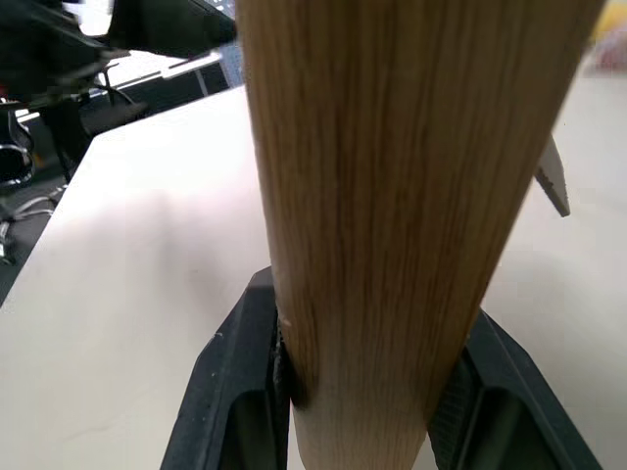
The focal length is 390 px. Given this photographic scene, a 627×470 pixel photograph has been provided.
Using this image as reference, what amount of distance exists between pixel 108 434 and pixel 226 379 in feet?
0.51

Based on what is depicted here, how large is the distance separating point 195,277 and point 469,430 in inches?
8.30

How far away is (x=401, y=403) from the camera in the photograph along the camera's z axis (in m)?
0.07

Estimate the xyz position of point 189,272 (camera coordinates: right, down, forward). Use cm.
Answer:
(-7.8, 2.5, 25.3)

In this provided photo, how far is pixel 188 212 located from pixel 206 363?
27.9cm

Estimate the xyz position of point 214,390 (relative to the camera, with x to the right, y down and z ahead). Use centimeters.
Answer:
(-1.4, 2.3, 5.7)

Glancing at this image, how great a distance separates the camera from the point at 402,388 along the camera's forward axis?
6.2 centimetres

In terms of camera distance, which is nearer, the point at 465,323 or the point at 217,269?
the point at 465,323

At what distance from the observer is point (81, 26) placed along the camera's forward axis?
16.3cm

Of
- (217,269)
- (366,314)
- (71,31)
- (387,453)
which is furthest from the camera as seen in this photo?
(217,269)

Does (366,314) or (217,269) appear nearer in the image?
(366,314)

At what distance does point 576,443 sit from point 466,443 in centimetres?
1.5

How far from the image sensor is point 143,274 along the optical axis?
0.27m

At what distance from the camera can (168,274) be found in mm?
258

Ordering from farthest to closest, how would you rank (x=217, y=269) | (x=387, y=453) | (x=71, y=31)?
(x=217, y=269), (x=71, y=31), (x=387, y=453)

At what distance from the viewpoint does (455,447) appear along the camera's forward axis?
6.5 centimetres

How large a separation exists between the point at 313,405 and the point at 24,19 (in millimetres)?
179

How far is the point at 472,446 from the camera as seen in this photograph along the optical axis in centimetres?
6.2

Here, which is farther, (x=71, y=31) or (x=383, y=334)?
(x=71, y=31)

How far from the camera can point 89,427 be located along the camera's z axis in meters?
0.18

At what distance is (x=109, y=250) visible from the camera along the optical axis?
0.31 m

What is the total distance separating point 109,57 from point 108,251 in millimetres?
180

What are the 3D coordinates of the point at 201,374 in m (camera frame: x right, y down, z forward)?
(-0.017, 0.022, 0.060)
